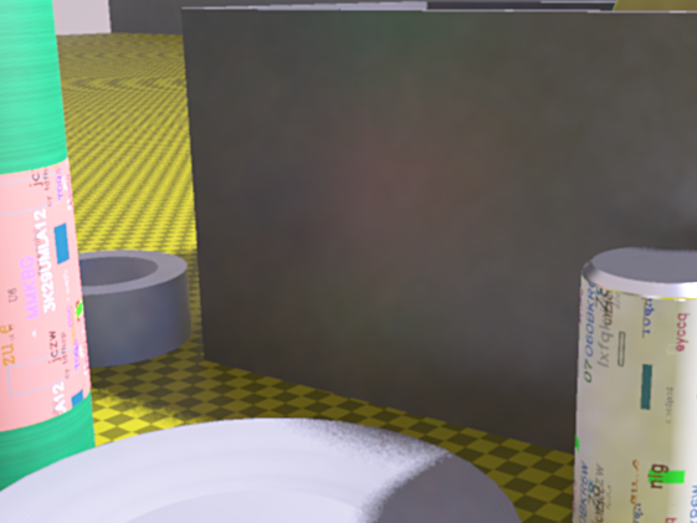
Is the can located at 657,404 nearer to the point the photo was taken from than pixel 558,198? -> Yes.
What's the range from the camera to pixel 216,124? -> 0.618 m.
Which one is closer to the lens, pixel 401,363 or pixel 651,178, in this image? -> Pixel 651,178.
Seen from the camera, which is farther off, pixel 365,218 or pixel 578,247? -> Pixel 365,218.
